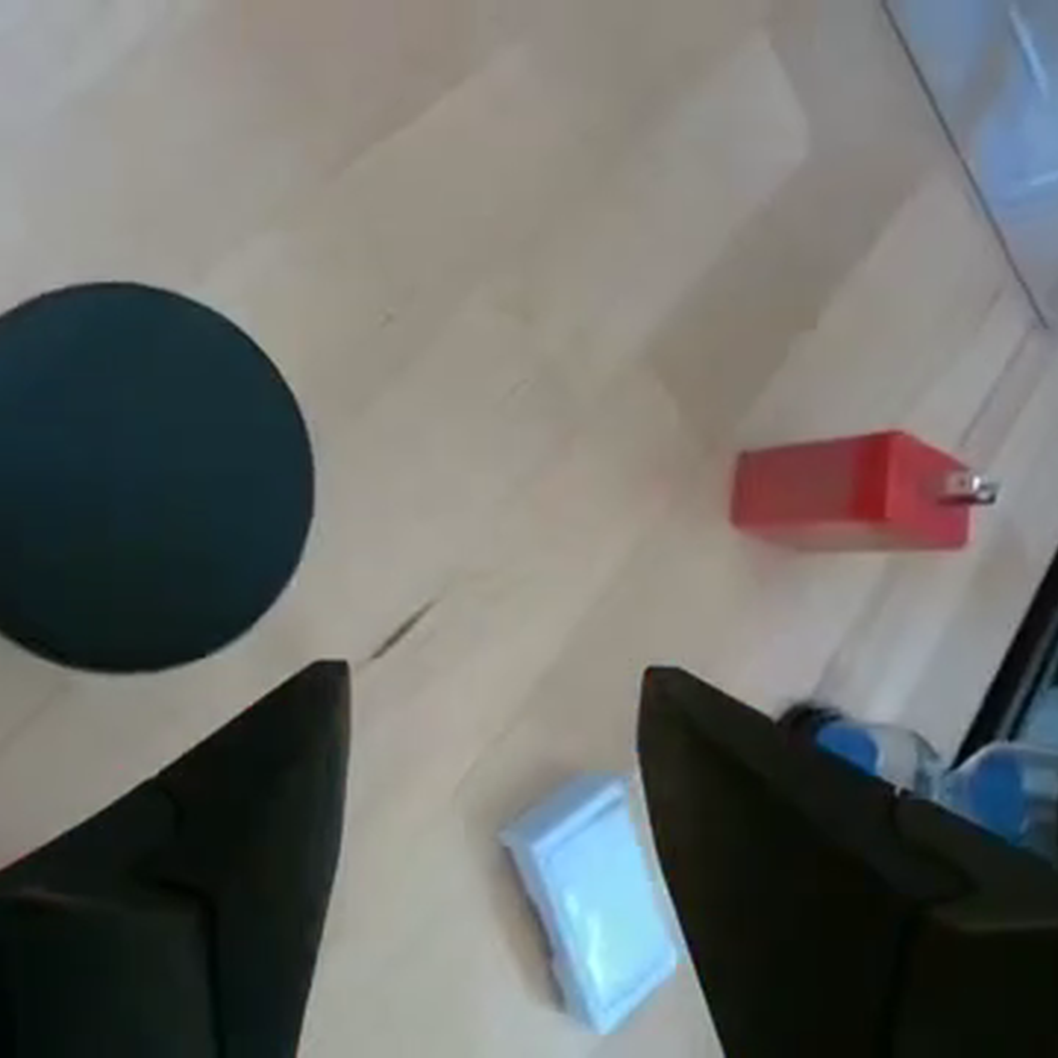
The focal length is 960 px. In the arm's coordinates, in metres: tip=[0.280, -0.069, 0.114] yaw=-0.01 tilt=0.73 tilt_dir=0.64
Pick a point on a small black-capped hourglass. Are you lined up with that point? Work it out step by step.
Small black-capped hourglass: at (116, 480)
Going straight down, the gripper lands at: (130, 656)
Gap right in the image ≈ -0.036 m
Gap up in the image ≈ 0.026 m
Image right, in the arm's axes = (cos(yaw), sin(yaw)) = (cos(-0.01), sin(-0.01)) = (1.000, -0.010)
Image up, in the arm's axes = (-sin(yaw), cos(yaw)) = (0.010, 1.000)
Move = gap right * image right + gap up * image up = -0.036 * (1.000, -0.010) + 0.026 * (0.010, 1.000) = (-0.036, 0.026) m
Goal = tip + move = (0.280, -0.069) + (-0.036, 0.026) = (0.244, -0.043) m
Length of the move = sqrt((-0.036)^2 + 0.026^2) = 0.044 m
Lined up (within 0.02 m)? 0.044 >= 0.02, so no
